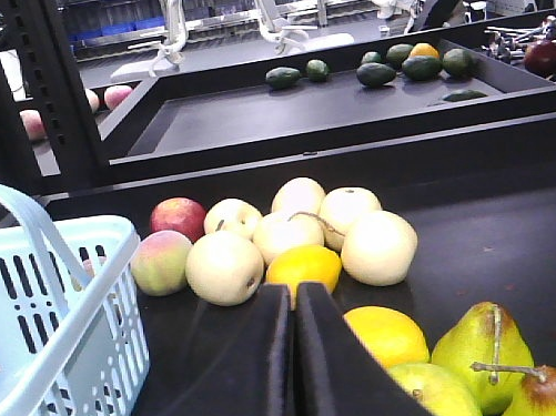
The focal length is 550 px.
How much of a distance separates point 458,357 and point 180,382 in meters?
0.260

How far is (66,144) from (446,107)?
60.1 centimetres

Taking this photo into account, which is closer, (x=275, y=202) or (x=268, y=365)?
(x=268, y=365)

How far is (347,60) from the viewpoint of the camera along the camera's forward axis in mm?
1553

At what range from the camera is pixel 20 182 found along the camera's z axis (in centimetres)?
89.7

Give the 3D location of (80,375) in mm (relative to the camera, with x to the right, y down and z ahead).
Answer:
(-138, 117, 396)

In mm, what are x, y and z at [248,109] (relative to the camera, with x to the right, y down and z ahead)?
(-76, -247, 1364)

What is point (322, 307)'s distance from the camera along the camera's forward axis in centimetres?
10.4

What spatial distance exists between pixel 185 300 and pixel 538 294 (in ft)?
1.255

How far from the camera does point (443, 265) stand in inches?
24.34

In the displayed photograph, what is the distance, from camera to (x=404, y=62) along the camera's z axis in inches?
53.37

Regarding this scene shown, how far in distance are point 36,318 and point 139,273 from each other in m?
0.117

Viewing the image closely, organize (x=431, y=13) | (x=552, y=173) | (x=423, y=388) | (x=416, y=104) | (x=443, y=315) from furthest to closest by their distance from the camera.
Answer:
(x=431, y=13) > (x=416, y=104) > (x=552, y=173) > (x=443, y=315) > (x=423, y=388)

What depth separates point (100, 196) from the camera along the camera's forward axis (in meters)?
0.833

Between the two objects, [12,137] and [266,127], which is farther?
[266,127]

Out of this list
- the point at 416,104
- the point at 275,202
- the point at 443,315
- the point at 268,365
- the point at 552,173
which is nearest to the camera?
the point at 268,365

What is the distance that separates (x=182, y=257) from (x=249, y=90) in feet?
3.210

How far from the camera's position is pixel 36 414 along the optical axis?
34.0 cm

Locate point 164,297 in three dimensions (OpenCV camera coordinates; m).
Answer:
(-0.136, 0.108, 0.666)

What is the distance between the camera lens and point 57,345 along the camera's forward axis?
347 mm

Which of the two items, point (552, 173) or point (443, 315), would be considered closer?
point (443, 315)

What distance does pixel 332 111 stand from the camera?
1223 mm

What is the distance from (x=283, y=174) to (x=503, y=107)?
1.245 ft
